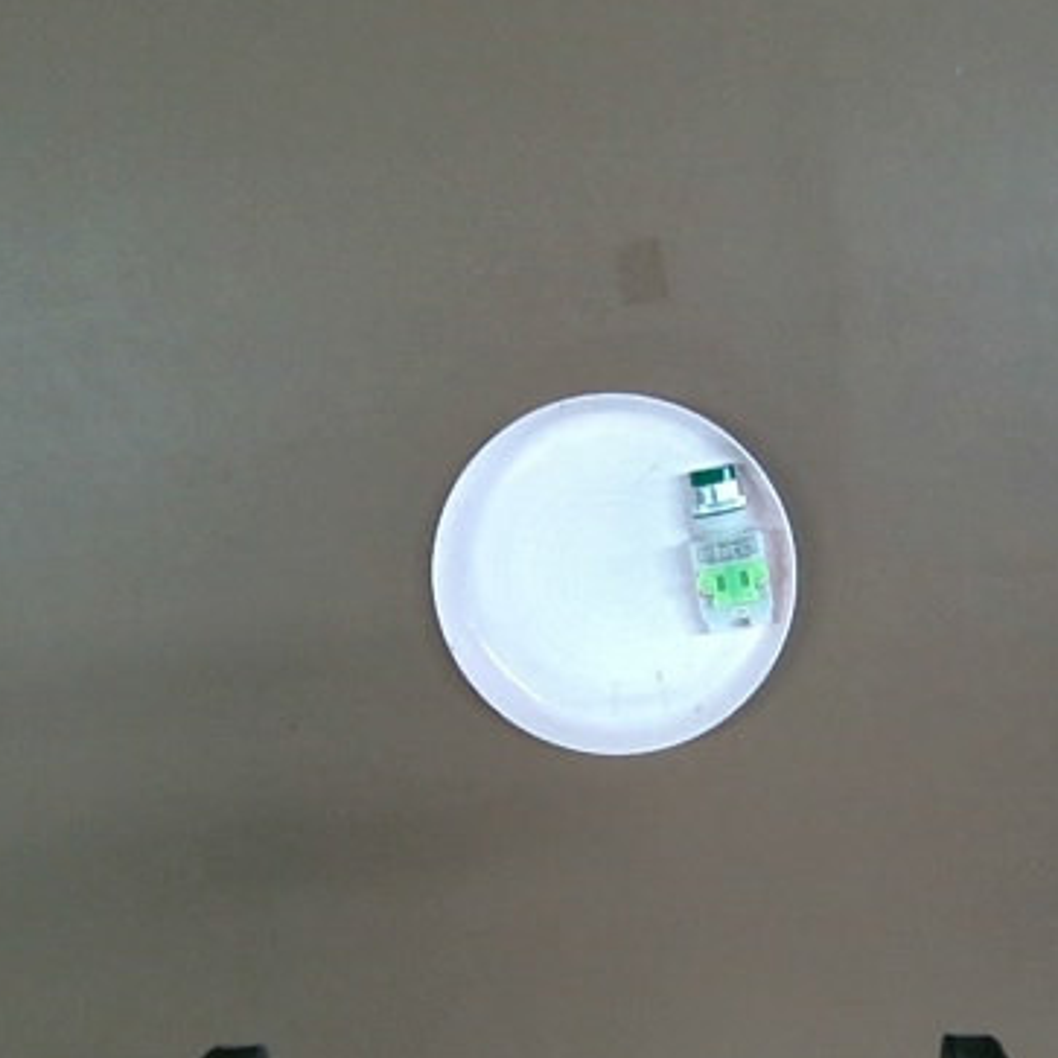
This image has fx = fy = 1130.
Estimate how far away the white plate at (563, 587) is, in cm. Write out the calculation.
Physical span: about 18.5 cm
Opposite edges: (432, 574), (794, 574)
Apparent span = 794 - 432 = 362 px
Distance from the camera = focal length * physical span / apparent span = 1130 * 18.5 / 362 = 57.7 cm
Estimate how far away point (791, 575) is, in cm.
57.8
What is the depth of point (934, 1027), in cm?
63.7
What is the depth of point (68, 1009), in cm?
63.4
